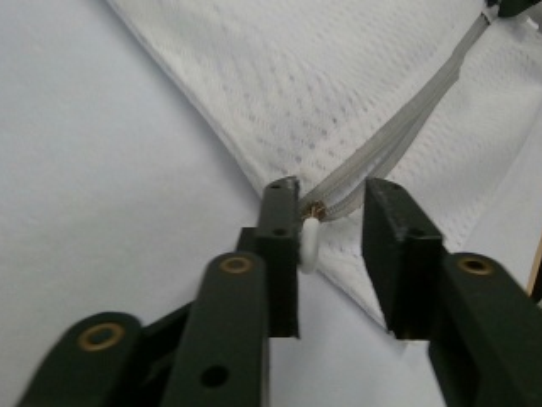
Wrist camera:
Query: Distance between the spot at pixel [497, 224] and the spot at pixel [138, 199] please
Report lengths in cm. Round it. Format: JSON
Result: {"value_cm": 19}
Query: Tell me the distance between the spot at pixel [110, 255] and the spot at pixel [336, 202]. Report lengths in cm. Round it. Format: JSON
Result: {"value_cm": 8}
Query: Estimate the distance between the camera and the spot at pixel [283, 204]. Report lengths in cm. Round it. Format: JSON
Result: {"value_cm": 9}
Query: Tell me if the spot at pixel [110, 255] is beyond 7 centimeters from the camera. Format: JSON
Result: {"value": true}
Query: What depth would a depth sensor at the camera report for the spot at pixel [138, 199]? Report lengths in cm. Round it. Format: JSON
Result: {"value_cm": 12}
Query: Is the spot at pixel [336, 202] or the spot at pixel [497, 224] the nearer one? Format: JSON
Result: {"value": "spot at pixel [336, 202]"}
